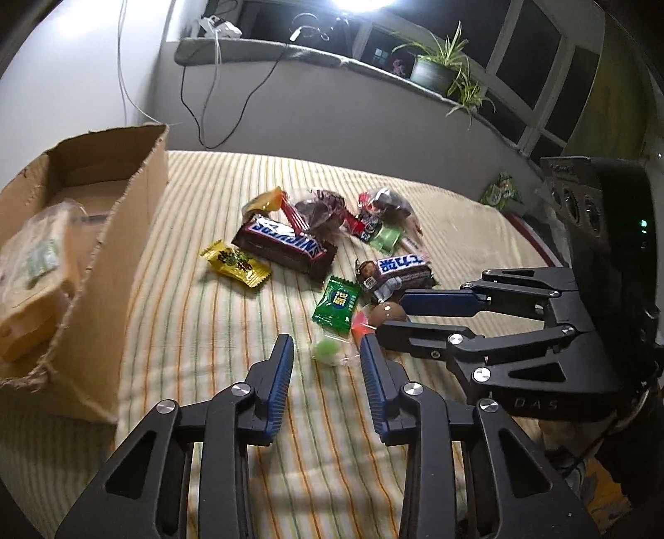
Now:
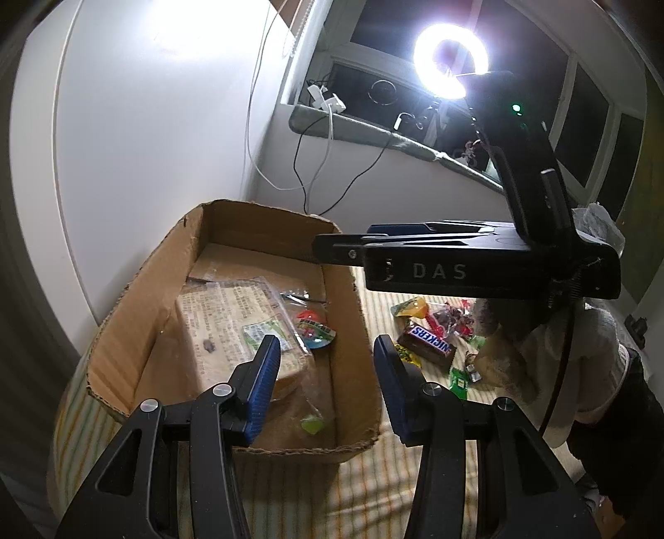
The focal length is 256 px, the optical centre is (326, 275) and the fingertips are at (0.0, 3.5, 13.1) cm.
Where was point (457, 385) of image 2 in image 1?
[333, 301]
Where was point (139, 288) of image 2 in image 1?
out of view
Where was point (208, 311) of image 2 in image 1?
[14, 248]
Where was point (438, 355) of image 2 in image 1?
[297, 257]
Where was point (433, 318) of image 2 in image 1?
[292, 208]
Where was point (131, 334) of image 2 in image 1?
out of view
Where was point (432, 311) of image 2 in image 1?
[292, 199]
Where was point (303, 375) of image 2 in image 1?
[61, 294]
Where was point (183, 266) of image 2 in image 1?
[24, 216]
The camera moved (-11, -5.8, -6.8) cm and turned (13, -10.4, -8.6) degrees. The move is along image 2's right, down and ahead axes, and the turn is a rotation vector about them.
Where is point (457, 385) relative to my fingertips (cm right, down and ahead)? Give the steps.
In image 1: (333, 301)
Lens distortion: too large to triangulate
Estimated depth ≈ 22.8 cm
Right of the camera ≈ 13.9 cm
Down from the camera ≈ 11.7 cm
Offset = (right, down, depth) − fingertips = (13.9, 11.7, 22.8) − (0.0, 3.5, 13.1) = (13.9, 8.2, 9.7) cm
Between the fingers? no
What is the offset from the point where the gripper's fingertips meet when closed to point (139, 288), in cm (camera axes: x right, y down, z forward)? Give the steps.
In image 1: out of view, so can't triangulate
Estimated depth ≈ 15.3 cm
Right of the camera ≈ -13.9 cm
Down from the camera ≈ 1.0 cm
Offset = (right, down, depth) − fingertips = (-13.9, 1.0, 15.3) − (0.0, 3.5, 13.1) = (-13.9, -2.5, 2.2) cm
Between the fingers? no
